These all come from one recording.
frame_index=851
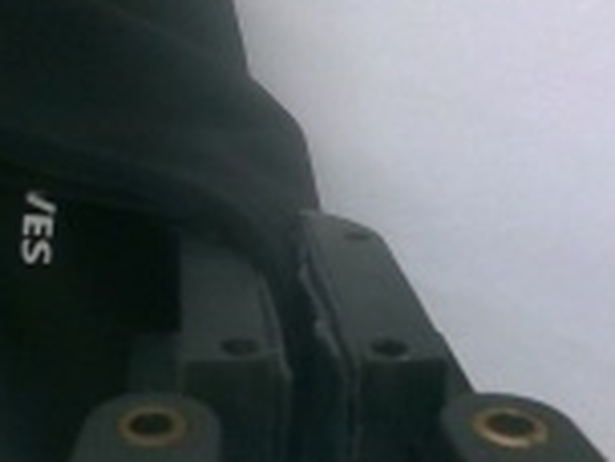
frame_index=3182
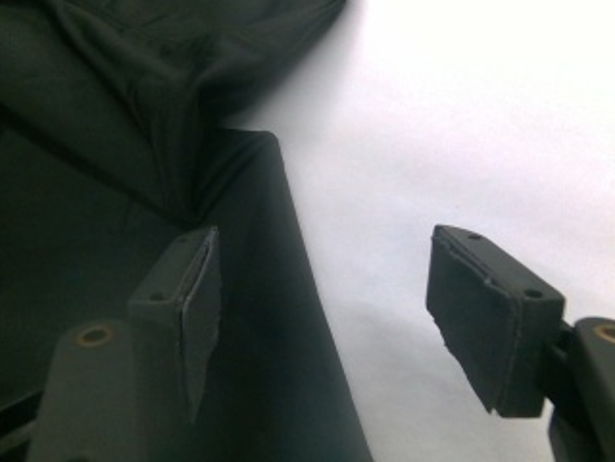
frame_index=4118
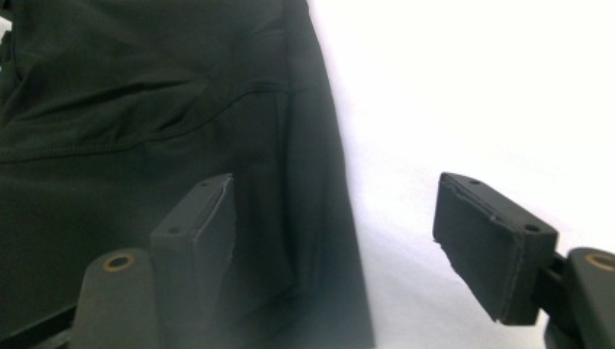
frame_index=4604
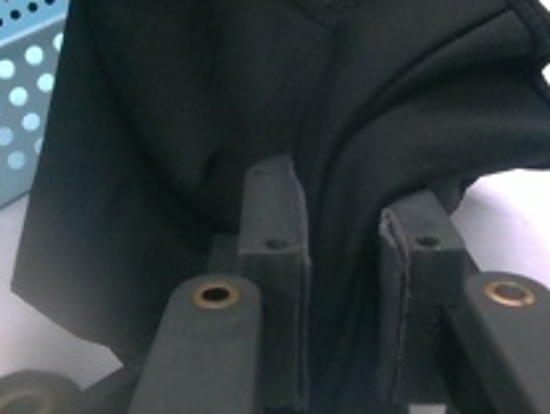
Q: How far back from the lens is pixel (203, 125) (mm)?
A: roughly 139 mm
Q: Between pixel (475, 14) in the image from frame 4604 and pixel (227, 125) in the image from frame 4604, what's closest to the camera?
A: pixel (475, 14) in the image from frame 4604
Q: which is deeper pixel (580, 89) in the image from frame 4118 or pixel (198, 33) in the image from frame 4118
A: pixel (198, 33) in the image from frame 4118
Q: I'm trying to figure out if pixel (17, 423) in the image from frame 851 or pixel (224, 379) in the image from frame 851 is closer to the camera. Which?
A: pixel (224, 379) in the image from frame 851
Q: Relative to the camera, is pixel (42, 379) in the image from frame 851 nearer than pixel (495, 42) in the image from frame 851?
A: yes
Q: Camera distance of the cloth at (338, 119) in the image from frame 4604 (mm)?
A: roughly 102 mm
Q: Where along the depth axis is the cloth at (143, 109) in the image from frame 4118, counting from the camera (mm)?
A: roughly 225 mm
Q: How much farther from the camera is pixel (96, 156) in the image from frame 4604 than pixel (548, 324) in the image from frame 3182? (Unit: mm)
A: 89 mm
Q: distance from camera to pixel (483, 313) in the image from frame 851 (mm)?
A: roughly 164 mm
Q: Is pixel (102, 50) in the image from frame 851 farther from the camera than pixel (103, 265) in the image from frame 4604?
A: no
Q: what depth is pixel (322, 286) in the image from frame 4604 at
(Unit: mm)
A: roughly 94 mm
